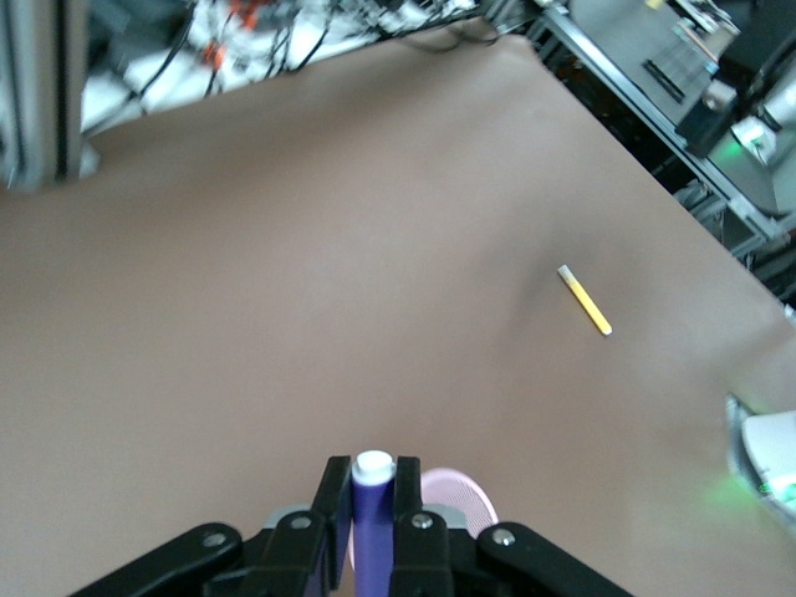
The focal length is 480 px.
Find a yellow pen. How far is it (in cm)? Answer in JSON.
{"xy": [585, 300], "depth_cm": 78.4}
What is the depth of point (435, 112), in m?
0.87
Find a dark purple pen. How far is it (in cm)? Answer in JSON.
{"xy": [374, 522], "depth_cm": 14.4}
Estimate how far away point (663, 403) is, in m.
0.76
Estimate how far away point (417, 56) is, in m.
0.95
